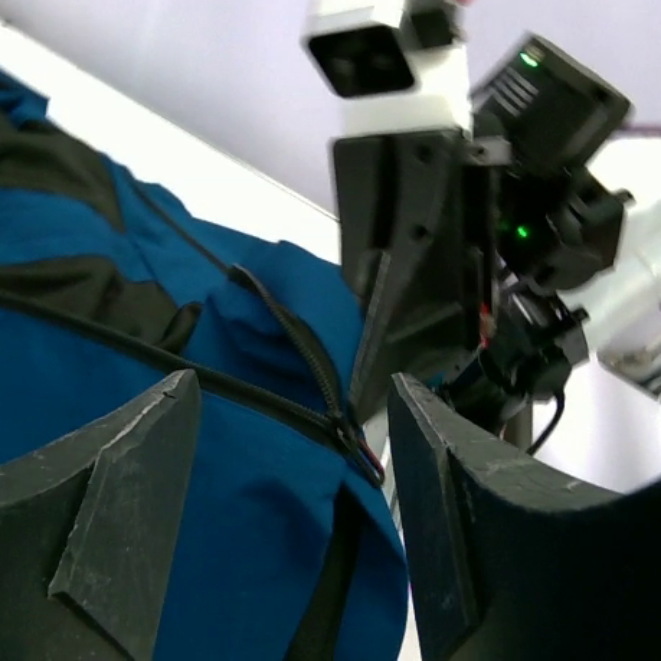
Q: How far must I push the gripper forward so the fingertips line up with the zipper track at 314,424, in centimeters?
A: 1.8 cm.
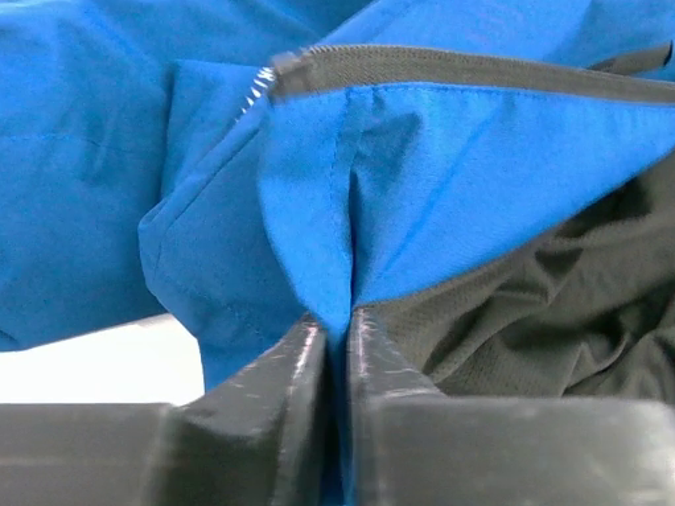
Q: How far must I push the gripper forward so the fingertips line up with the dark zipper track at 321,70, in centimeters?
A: 1.8 cm.
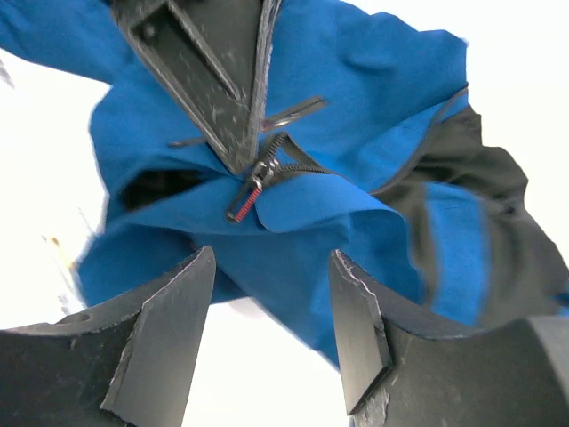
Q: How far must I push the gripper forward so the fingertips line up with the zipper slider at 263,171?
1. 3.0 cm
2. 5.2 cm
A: 2. 5.2 cm
